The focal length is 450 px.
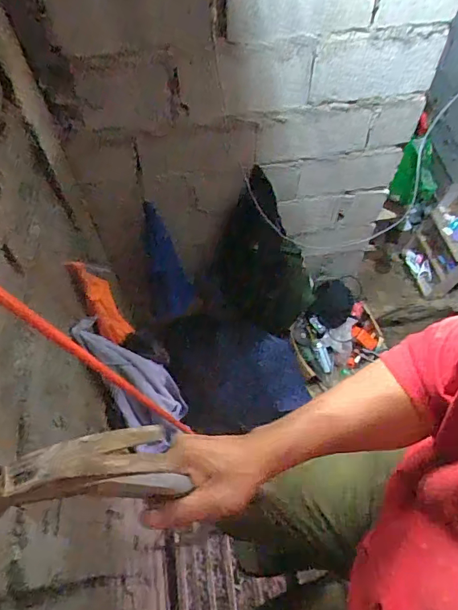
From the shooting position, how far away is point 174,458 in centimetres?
39.2

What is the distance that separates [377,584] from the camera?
48.0 cm

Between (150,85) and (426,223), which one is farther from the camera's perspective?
(426,223)

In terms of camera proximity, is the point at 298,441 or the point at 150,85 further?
the point at 150,85

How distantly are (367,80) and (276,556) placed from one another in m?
1.28

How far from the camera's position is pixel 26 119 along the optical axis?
1109mm

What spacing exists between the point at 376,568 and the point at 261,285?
1.56 meters

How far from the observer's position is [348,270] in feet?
6.79

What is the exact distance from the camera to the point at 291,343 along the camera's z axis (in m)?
2.12

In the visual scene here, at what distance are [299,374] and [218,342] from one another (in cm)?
42.0

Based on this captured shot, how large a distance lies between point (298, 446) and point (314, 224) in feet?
4.78

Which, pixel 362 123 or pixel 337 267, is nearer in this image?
pixel 362 123

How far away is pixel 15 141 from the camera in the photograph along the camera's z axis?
3.366 feet

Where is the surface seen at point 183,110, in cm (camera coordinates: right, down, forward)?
(-12.5, -53.6, 123.0)

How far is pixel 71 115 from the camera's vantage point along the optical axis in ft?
3.88

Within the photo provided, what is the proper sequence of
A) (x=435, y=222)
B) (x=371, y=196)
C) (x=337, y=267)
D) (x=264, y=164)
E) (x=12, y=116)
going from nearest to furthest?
1. (x=12, y=116)
2. (x=264, y=164)
3. (x=371, y=196)
4. (x=337, y=267)
5. (x=435, y=222)

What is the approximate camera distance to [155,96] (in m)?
1.18

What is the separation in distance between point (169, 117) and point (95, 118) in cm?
19.9

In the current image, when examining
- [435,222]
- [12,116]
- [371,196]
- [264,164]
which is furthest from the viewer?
[435,222]

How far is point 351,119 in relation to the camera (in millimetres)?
1351

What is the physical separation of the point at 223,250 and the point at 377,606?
1436mm

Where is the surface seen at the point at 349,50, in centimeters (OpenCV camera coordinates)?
(31.9, -67.5, 118.2)

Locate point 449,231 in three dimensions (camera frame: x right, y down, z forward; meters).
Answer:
(1.181, -0.391, 2.386)
